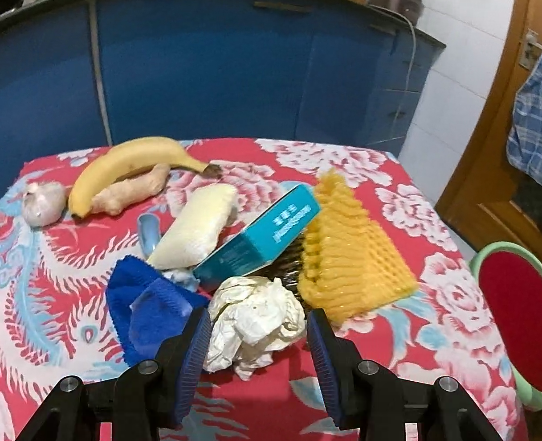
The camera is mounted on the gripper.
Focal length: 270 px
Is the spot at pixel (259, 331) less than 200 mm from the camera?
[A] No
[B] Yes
B
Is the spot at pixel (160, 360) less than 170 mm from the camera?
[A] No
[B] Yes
B
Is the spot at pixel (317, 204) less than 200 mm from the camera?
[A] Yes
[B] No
A
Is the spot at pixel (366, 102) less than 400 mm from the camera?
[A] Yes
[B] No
B
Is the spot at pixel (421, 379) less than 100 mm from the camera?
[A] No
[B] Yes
A
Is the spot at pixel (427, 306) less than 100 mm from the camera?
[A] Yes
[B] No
B
